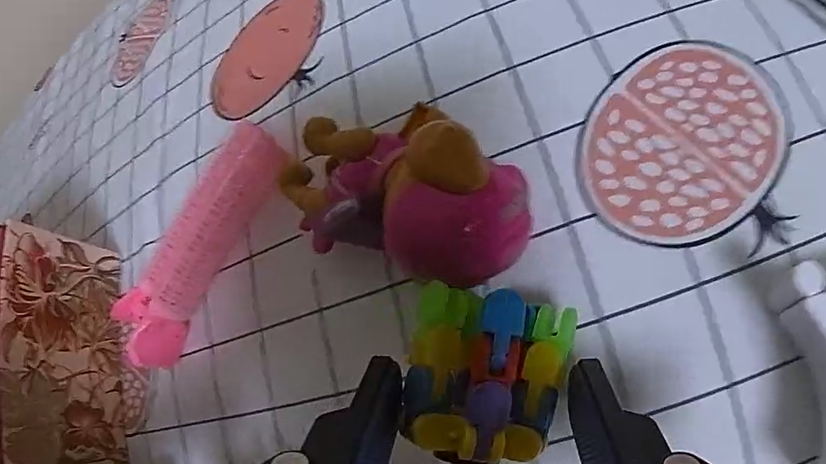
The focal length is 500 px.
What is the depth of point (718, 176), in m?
0.133
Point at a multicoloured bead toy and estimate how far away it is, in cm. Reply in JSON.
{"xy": [487, 375], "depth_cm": 11.4}
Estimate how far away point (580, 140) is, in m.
0.149
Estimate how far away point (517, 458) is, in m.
0.113
